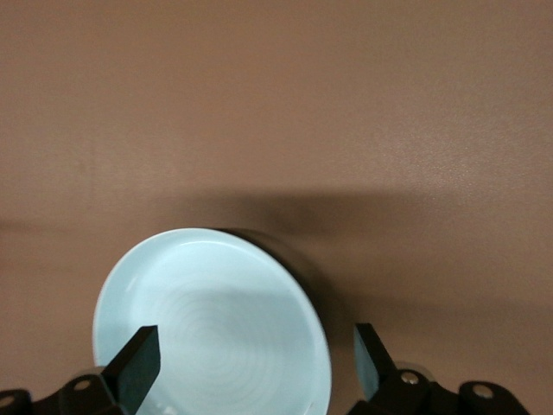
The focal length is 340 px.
The real-world distance between the point at (251, 115) and the point at (128, 94) is approximately 10.5 centimeters.
The point at (147, 124) sits 25.7 centimeters from the camera.
The z-distance from the camera to the point at (254, 352) is 24.0 centimeters.
Between the point at (254, 352) and the point at (231, 399), the distance is 4.4 centimeters.
